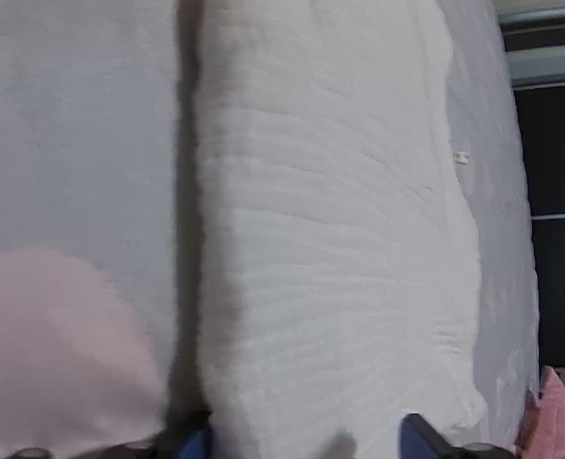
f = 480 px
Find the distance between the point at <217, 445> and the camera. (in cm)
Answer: about 12.9cm
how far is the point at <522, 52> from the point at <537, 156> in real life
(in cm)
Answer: about 54.3cm
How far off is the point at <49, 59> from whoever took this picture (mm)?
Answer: about 113mm
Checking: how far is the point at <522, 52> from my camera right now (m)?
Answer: about 2.059m
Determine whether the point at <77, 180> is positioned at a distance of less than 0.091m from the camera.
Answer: no
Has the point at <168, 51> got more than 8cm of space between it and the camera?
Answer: yes
